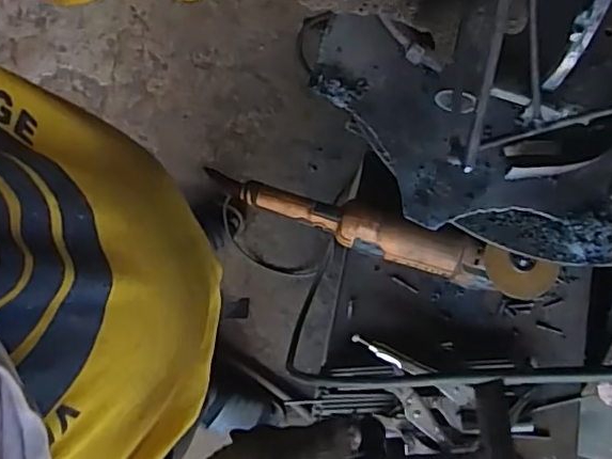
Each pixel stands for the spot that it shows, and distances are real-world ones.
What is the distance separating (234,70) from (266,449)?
3.767 feet

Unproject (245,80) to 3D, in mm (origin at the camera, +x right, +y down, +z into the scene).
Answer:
(-138, -338, 1381)

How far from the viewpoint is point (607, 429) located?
1.093 m

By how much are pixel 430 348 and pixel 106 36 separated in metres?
1.057

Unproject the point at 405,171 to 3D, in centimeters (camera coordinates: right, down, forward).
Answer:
(7.7, -4.5, 46.9)

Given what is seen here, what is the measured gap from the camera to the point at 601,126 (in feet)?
1.588

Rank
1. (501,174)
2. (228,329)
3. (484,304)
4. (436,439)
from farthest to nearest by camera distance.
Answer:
1. (228,329)
2. (484,304)
3. (436,439)
4. (501,174)

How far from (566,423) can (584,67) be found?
0.450m

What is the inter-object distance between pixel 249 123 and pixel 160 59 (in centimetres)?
25.4

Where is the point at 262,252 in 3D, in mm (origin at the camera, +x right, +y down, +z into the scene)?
(-93, 49, 1300)

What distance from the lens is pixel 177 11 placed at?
1.433 meters

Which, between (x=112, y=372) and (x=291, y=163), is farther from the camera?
(x=291, y=163)

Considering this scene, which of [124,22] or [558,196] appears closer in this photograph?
[558,196]

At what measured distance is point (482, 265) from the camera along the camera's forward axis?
71.2 centimetres

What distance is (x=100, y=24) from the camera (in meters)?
1.404

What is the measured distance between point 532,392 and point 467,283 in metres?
0.162

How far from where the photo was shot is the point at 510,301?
76.9 cm

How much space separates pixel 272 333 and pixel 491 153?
88.6 centimetres

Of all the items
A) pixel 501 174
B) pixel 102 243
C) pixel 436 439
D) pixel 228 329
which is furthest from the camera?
pixel 228 329

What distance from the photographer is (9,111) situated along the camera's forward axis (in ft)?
0.860

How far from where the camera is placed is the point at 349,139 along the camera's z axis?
52.47 inches

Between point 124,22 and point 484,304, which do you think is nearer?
point 484,304

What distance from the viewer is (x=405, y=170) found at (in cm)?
46.9
